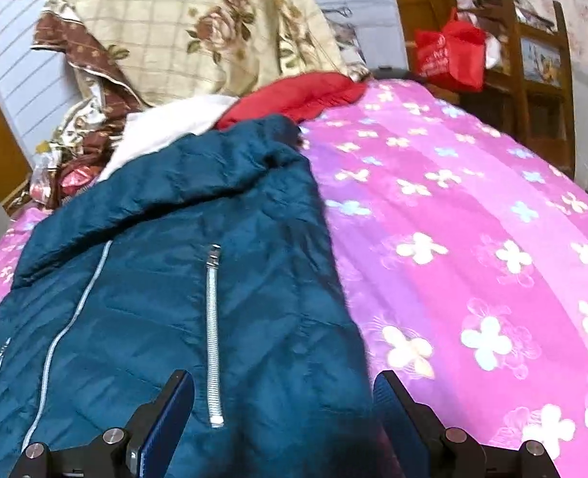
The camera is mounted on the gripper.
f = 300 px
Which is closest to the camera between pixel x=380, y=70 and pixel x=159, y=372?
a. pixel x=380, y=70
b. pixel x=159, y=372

b

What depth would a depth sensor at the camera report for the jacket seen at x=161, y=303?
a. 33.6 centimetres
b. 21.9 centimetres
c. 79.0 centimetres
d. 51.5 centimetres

b

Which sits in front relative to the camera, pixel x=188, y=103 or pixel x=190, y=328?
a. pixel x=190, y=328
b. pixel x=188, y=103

a

